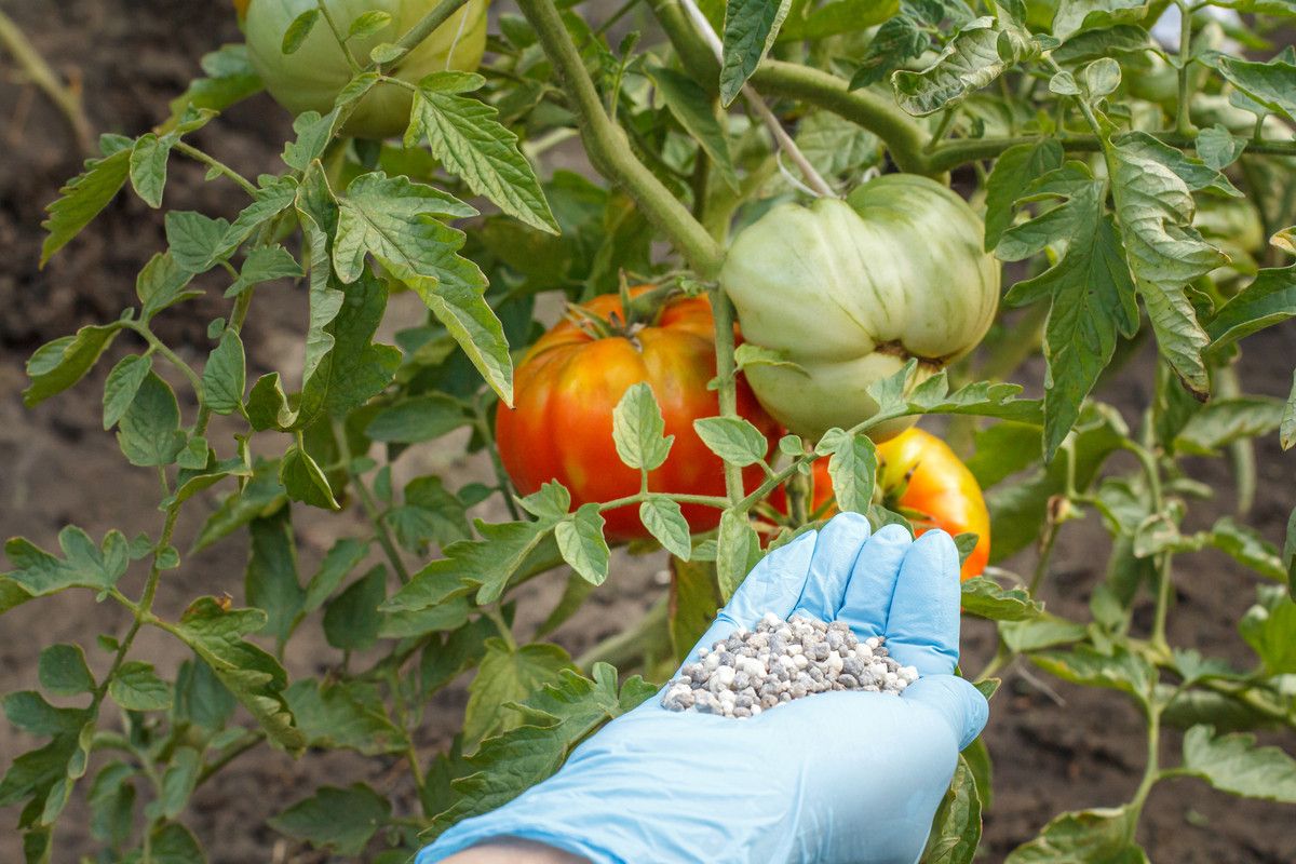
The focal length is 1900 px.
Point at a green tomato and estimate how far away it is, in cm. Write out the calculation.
Pixel: (858, 296)
Edges: (746, 368), (980, 220)
Size in pixels = √((980 − 746)² + (368 − 220)²) = 277 px
Real size ≈ 9.7 cm
Distance from the camera = focal length × real size / size in pixels = 1900 × 9.7 / 277 = 66.5 cm
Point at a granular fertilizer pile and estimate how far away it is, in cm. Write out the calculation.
Pixel: (783, 667)
Edges: (666, 688), (913, 667)
Size in pixels = √((913 − 666)² + (688 − 667)²) = 248 px
Real size ≈ 8.1 cm
Distance from the camera = focal length × real size / size in pixels = 1900 × 8.1 / 248 = 62.1 cm
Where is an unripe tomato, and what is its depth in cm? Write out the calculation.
Pixel: (591, 394)
Edges: (495, 435), (746, 387)
Size in pixels = √((746 − 495)² + (435 − 387)²) = 256 px
Real size ≈ 9.7 cm
Distance from the camera = focal length × real size / size in pixels = 1900 × 9.7 / 256 = 72.0 cm
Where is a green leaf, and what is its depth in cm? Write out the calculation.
Pixel: (1074, 292)
Edges: (1050, 457), (1070, 162)
Size in pixels = √((1070 − 1050)² + (457 − 162)²) = 296 px
Real size ≈ 9.5 cm
Distance from the camera = focal length × real size / size in pixels = 1900 × 9.5 / 296 = 61.0 cm
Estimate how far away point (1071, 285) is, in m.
0.61
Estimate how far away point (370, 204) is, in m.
0.59
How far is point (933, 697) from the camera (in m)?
0.61
